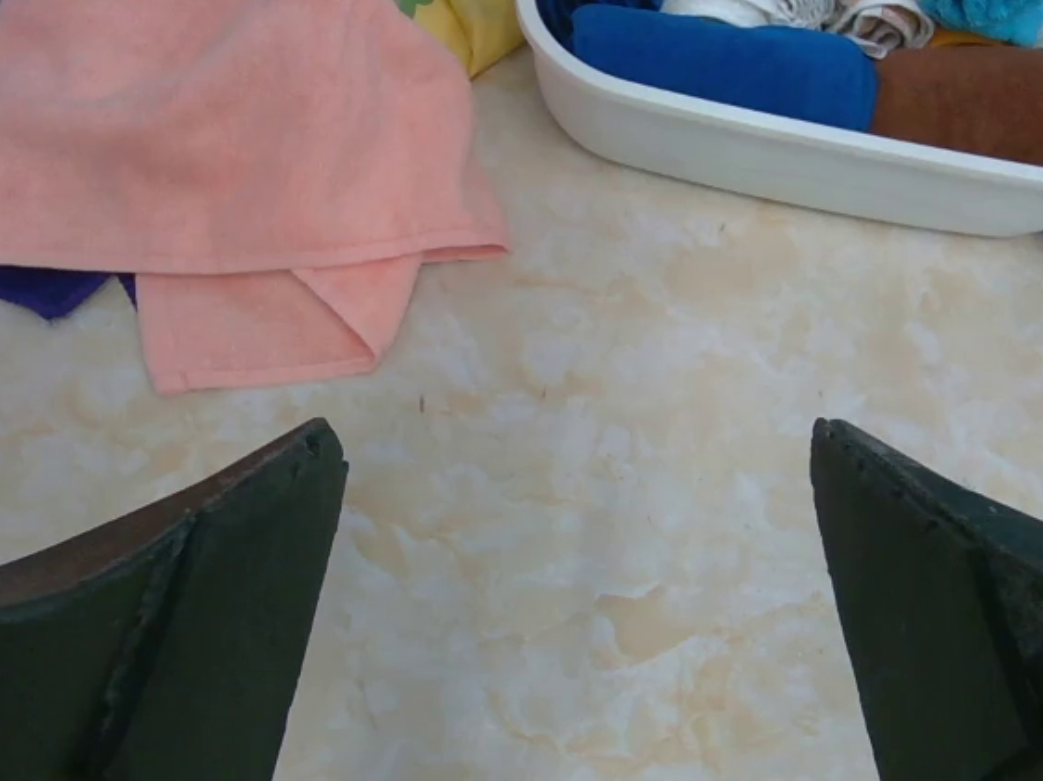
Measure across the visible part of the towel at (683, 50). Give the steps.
Real size ~ 15.7 cm
Edge pixels: (576, 29), (875, 88)
Size in pixels = sqrt((875 - 576)**2 + (88 - 29)**2) = 305 px
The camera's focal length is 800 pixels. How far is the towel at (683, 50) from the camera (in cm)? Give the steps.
Depth = focal length * real size / size in pixels = 800 * 15.7 / 305 = 41.2 cm
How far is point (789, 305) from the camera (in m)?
0.416
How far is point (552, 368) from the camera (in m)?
0.378
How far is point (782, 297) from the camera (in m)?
0.418
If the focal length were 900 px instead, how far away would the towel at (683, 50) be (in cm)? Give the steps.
Depth = focal length * real size / size in pixels = 900 * 15.7 / 305 = 46.3 cm
